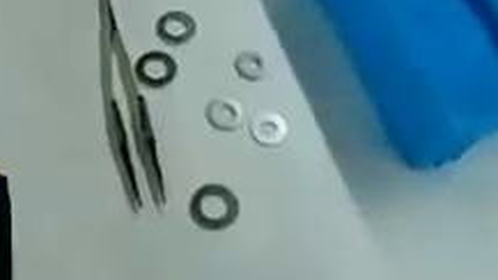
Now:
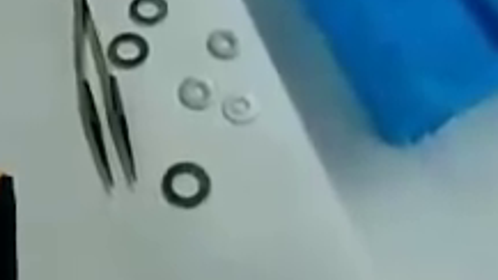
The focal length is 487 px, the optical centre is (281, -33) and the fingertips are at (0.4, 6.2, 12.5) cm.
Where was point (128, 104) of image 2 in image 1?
[156, 124]
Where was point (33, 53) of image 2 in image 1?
[58, 69]
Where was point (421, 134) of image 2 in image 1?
[443, 159]
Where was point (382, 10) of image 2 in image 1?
[408, 35]
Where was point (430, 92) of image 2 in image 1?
[453, 119]
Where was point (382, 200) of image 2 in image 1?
[404, 223]
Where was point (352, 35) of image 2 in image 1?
[378, 59]
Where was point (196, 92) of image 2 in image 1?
[224, 114]
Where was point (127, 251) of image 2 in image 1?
[153, 270]
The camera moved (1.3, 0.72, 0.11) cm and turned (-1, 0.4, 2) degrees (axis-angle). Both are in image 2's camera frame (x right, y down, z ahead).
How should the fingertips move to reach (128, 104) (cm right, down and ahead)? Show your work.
In image 1: (156, 124)
Lens distortion: too large to triangulate
Depth by eye ≈ 19.8 cm
Right of the camera ≈ -6.6 cm
Down from the camera ≈ 5.9 cm
Offset = (right, down, depth) - fingertips = (-6.6, 5.9, 19.8) - (0.4, 6.2, 12.5) = (-7.0, -0.3, 7.3) cm
Between the fingers? no
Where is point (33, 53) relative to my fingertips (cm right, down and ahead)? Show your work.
In image 1: (58, 69)
Lens distortion: too large to triangulate
Depth by eye ≈ 20.6 cm
Right of the camera ≈ -11.7 cm
Down from the camera ≈ 4.1 cm
Offset = (right, down, depth) - fingertips = (-11.7, 4.1, 20.6) - (0.4, 6.2, 12.5) = (-12.1, -2.1, 8.1) cm
Between the fingers? no
